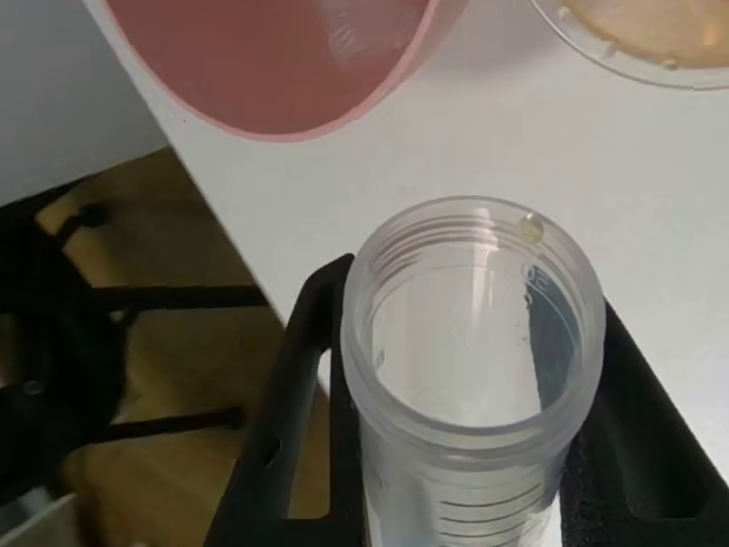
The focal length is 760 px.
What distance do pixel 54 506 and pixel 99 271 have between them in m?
0.946

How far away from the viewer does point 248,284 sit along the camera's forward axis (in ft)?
5.398

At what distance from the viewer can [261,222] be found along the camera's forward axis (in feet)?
1.269

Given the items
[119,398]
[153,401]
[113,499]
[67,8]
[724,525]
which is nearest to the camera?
[724,525]

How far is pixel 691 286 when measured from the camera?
267 mm

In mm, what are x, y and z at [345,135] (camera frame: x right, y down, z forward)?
(-8, -60, 336)

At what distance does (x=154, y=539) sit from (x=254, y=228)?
2255 millimetres

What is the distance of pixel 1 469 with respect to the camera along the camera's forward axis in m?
1.030

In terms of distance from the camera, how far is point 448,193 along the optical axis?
31.6cm

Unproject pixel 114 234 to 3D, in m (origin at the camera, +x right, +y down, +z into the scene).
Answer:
(-0.609, -0.093, 1.876)

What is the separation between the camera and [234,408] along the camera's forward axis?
1873 mm

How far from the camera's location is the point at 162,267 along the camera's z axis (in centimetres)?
181.2

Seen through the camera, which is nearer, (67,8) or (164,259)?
(67,8)

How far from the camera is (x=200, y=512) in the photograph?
2161 millimetres

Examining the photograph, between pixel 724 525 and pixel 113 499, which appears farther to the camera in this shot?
pixel 113 499

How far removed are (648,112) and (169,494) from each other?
219.2 cm

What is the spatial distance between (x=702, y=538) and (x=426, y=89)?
25.2 cm
